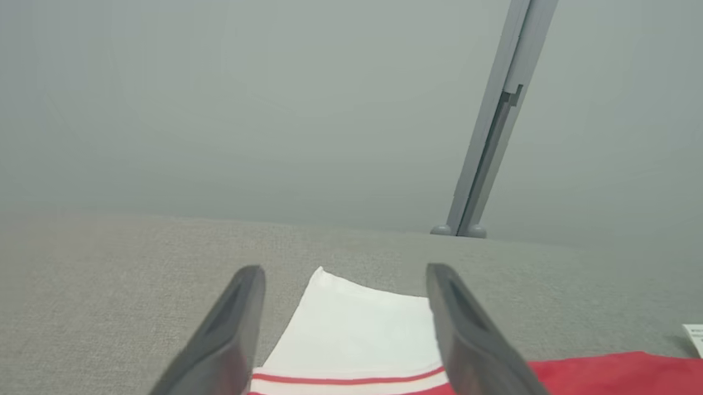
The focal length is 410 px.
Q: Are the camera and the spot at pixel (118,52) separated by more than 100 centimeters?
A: No.
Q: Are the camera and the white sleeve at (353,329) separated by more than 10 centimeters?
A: Yes.
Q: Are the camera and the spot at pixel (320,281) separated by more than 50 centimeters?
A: No.
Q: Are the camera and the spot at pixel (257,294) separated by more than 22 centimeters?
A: No.
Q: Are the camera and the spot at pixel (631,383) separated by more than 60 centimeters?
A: No.
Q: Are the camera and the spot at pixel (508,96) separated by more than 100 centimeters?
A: No.
